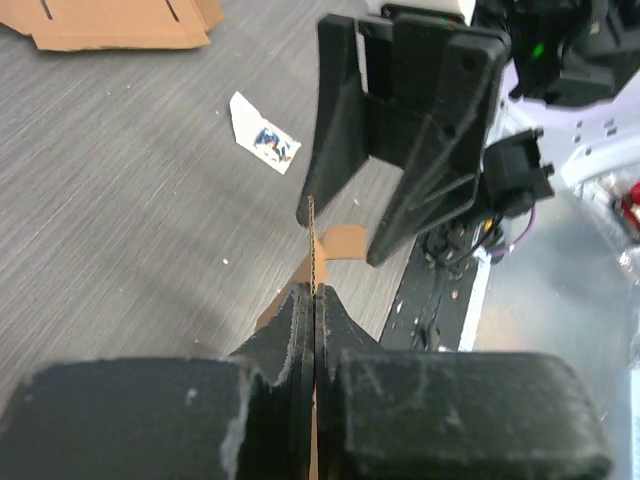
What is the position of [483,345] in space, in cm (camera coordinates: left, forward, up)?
(-21.4, 51.4, -13.6)

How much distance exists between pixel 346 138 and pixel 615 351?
2.210 feet

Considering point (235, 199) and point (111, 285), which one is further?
point (235, 199)

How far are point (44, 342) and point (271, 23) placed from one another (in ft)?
1.503

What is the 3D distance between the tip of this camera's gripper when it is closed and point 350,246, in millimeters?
51

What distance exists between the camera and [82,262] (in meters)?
0.328

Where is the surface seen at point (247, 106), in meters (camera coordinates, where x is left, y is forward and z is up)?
(0.085, 0.455, 0.157)

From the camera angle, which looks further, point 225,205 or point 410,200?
point 225,205

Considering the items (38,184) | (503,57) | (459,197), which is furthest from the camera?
(38,184)

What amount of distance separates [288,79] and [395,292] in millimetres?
303

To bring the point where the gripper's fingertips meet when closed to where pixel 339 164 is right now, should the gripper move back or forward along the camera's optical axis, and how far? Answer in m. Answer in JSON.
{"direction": "forward", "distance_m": 0.105}

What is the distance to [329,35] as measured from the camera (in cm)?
21.8

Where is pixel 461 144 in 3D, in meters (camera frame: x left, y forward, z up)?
(-0.078, 0.216, 0.054)

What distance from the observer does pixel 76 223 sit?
1.100 ft

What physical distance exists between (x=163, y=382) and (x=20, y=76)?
442mm

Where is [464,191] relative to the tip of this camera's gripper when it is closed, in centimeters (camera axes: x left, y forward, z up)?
(-9.1, 9.0, 4.9)

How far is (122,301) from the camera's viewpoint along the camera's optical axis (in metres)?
0.333

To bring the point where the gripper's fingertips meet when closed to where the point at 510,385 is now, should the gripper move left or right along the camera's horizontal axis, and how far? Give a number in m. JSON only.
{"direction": "right", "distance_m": 0.019}

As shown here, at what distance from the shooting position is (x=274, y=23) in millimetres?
527

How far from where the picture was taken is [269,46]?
509 mm

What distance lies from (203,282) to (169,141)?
15.1cm

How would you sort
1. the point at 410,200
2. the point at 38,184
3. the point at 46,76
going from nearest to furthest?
the point at 410,200 → the point at 38,184 → the point at 46,76

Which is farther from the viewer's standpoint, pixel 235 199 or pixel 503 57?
pixel 235 199

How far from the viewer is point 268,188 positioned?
0.438 m

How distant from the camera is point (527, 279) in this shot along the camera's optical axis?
60.4 centimetres

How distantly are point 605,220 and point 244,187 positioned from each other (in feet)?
2.457

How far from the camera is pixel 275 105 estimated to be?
481 millimetres
